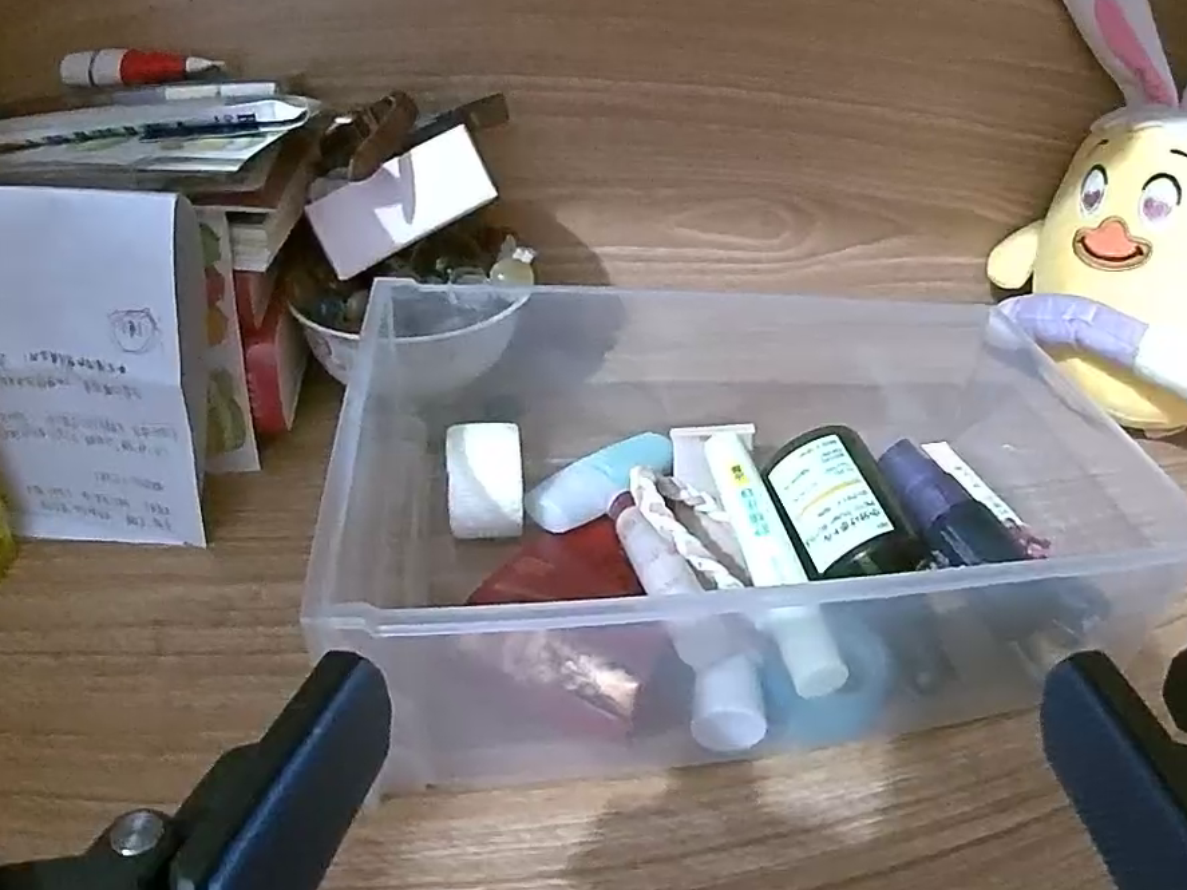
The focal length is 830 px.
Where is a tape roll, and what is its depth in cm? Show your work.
Position in the image: (483, 455)
Endpoints: (482, 423), (487, 538)
Size in pixels = sqrt((487 - 482)**2 + (538 - 423)**2) = 115 px
Physical size ~ 3.8 cm
Depth = focal length * physical size / size in pixels = 830 * 3.8 / 115 = 27.4 cm
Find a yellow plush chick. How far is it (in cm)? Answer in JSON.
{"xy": [1159, 268], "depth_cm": 35.9}
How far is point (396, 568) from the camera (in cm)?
24.1
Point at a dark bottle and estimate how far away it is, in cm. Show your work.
Position in the image: (839, 510)
Endpoints: (791, 536), (889, 487)
Size in pixels = sqrt((889 - 791)**2 + (536 - 487)**2) = 110 px
Physical size ~ 3.6 cm
Depth = focal length * physical size / size in pixels = 830 * 3.6 / 110 = 27.2 cm
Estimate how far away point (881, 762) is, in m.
0.233
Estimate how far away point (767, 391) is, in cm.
34.2
